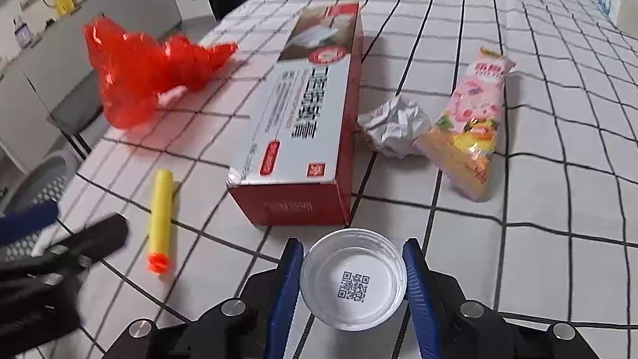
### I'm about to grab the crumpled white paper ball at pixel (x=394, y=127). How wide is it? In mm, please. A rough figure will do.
Roughly 37 mm.

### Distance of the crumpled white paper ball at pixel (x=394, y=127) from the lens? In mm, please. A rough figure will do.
Roughly 162 mm.

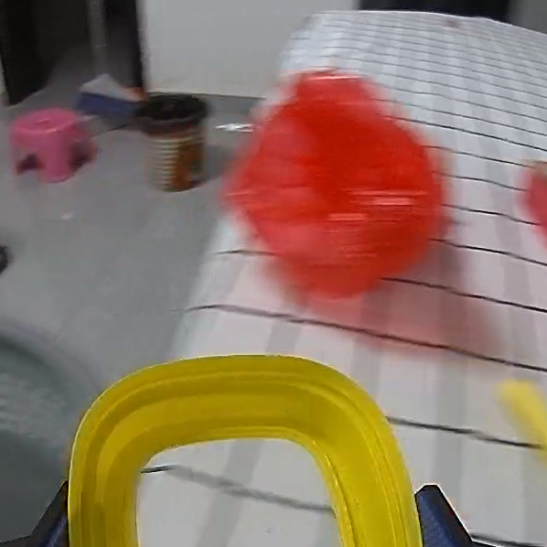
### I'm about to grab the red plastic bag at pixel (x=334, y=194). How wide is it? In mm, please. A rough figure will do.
Roughly 93 mm.

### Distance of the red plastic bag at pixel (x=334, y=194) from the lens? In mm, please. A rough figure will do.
Roughly 233 mm.

